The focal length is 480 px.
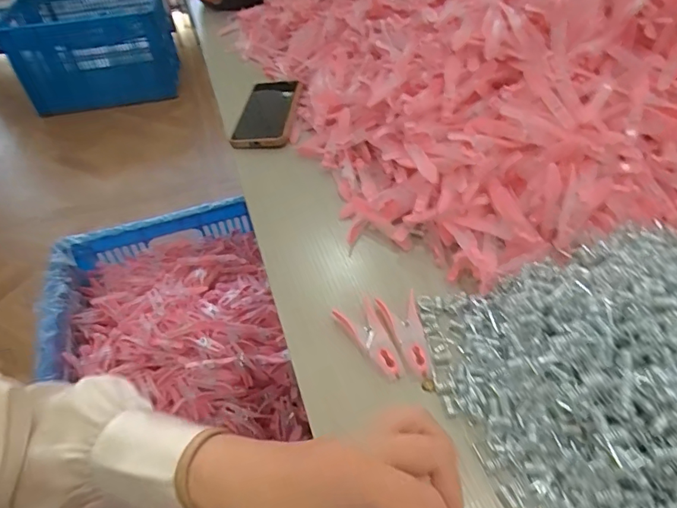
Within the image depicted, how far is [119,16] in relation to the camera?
219.5cm

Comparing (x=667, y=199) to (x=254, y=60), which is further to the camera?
(x=254, y=60)

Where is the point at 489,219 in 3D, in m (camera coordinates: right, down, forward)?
(0.143, -0.033, 0.449)

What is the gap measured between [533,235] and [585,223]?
5.4 cm

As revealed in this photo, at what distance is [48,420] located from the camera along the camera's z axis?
32.3 cm

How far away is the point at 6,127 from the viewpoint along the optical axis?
92.74 inches

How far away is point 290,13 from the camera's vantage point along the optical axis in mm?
750

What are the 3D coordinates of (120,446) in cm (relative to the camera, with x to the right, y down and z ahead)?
(-13.9, 12.3, 30.4)

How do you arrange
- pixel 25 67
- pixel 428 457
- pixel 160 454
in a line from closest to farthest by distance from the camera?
1. pixel 428 457
2. pixel 160 454
3. pixel 25 67

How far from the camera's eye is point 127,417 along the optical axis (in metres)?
0.33

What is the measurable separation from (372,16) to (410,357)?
49.4 cm

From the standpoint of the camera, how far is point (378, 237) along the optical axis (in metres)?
0.48

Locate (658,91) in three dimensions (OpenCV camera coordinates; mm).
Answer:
(310, -158, 461)

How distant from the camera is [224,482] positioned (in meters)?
0.26

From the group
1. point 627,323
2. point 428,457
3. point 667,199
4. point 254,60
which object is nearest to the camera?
point 428,457

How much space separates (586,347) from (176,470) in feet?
0.90

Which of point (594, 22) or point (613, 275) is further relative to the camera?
point (594, 22)

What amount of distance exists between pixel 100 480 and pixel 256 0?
0.91 metres

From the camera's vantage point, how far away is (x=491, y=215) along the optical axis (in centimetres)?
45.0

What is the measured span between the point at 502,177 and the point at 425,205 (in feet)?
0.26

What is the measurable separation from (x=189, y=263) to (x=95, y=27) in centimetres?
173.2

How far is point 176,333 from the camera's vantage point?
80.8cm

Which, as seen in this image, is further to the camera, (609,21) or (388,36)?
(388,36)
